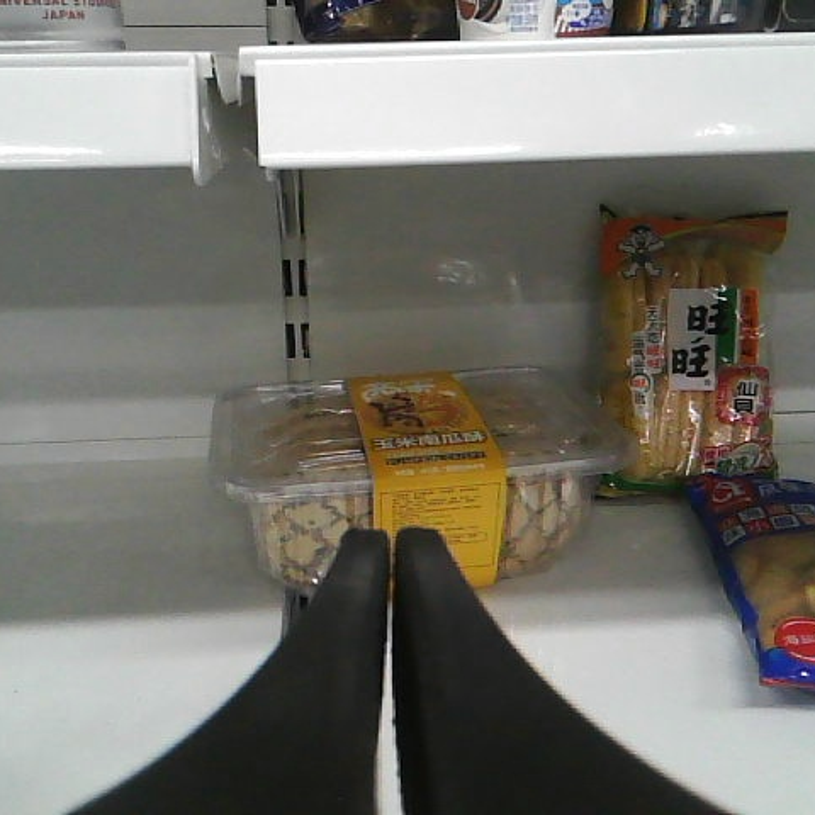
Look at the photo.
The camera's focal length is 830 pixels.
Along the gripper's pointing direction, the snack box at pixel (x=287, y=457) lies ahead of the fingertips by 0.337 metres.
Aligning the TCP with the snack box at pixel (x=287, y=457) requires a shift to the left.
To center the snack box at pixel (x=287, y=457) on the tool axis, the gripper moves 0.059 metres left and 0.145 metres down.
